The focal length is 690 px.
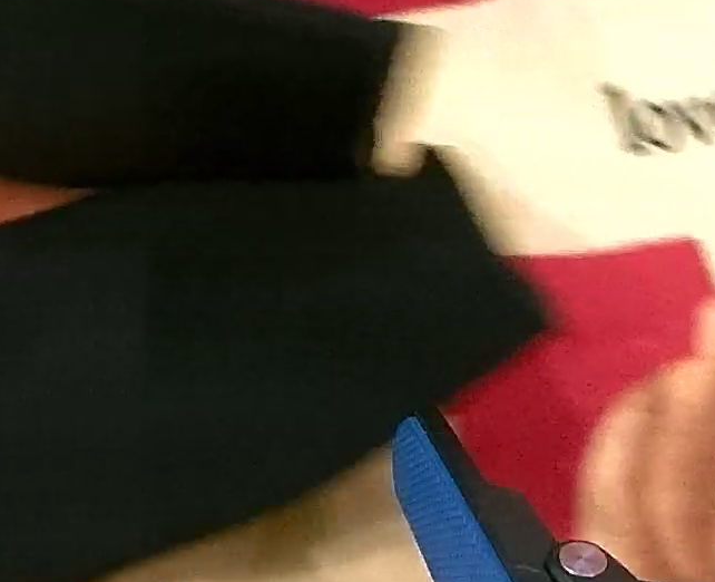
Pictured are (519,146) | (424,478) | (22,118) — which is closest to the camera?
(424,478)

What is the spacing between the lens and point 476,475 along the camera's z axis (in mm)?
100

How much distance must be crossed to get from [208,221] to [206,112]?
0.108 ft

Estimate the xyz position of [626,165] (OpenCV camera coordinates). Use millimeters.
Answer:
(90, -39, 213)

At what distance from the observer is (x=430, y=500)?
105mm

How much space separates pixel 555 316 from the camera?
7.21 inches

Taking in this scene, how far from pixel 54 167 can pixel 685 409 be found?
195 mm

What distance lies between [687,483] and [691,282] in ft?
0.20

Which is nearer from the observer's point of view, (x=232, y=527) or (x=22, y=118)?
(x=232, y=527)

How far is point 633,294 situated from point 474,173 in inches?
2.42

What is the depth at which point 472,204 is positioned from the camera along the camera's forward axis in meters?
0.20

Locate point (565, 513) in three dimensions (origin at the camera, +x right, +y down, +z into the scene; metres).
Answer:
(0.053, 0.054, 0.158)

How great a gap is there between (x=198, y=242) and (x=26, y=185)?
0.221 ft

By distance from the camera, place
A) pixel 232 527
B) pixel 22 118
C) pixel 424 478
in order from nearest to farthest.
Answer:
1. pixel 424 478
2. pixel 232 527
3. pixel 22 118

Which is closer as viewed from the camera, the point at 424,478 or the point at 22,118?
the point at 424,478

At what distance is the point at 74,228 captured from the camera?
0.19 metres

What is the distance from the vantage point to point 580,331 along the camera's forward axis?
182 mm

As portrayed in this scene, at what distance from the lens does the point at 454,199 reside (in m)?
0.20

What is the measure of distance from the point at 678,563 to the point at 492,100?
0.15 meters

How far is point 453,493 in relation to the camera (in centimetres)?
9.7

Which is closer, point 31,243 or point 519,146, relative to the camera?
point 31,243

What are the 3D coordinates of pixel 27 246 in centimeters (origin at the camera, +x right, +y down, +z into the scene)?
(-9.8, -1.3, 18.9)

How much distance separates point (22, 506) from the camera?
0.477 ft
